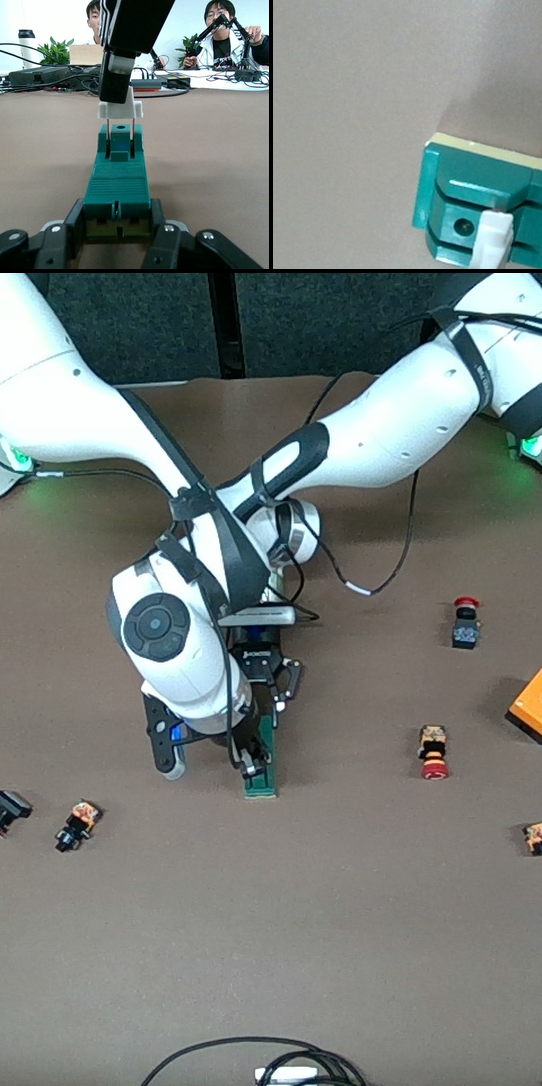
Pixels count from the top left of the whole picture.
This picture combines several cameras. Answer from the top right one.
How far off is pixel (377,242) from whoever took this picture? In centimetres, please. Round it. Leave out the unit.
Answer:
26
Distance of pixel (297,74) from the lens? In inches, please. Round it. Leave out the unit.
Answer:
9
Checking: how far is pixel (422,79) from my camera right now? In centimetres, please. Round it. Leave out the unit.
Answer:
22
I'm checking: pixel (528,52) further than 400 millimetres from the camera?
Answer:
no
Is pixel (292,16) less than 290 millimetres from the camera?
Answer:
yes
